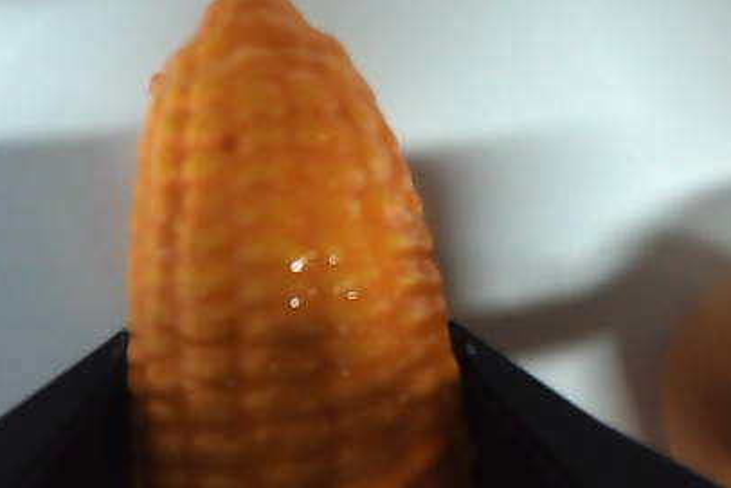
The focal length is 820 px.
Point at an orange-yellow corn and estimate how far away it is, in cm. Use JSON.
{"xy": [303, 487], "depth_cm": 9.5}
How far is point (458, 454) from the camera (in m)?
0.11
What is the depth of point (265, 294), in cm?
9.8
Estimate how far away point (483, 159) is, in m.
0.15
